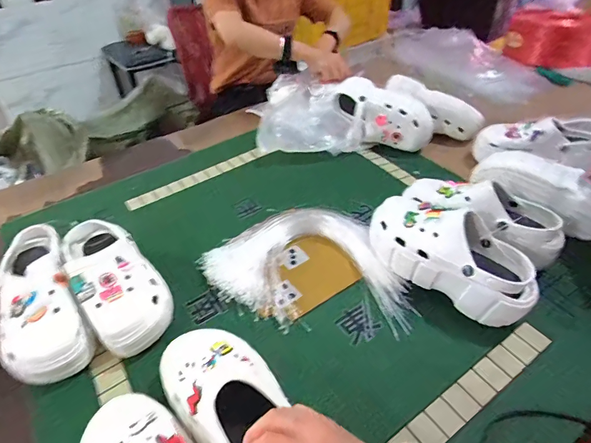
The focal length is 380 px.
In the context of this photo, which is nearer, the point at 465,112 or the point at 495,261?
the point at 495,261

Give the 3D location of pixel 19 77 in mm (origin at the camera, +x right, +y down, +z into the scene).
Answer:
(-1646, -857, 2243)

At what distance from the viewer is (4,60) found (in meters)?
2.163

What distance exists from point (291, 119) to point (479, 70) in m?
0.679

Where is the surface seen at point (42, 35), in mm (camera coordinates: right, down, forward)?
(-1463, -1077, 2176)

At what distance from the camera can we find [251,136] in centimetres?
94.0

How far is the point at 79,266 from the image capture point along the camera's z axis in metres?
0.547

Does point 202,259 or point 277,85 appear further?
point 277,85

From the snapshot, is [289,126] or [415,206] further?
[289,126]

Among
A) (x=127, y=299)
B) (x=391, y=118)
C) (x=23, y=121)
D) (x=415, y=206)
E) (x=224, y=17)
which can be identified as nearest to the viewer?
(x=127, y=299)

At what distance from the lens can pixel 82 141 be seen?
1.164 meters

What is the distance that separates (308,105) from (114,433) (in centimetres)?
79.6

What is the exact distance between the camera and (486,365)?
1.668ft

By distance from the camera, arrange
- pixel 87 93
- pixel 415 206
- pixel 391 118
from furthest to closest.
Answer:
pixel 87 93
pixel 391 118
pixel 415 206

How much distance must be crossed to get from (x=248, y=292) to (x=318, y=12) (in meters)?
1.000

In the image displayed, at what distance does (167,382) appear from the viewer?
45.4 centimetres

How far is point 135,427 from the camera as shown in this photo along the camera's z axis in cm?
39.6

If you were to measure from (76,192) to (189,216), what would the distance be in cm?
26.2

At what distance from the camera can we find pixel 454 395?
0.483 meters

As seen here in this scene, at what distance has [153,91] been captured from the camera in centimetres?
121.9

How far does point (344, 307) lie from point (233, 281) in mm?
182

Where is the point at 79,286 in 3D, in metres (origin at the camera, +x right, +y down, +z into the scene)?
(-0.304, 0.091, 0.530)

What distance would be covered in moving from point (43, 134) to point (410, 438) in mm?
1257
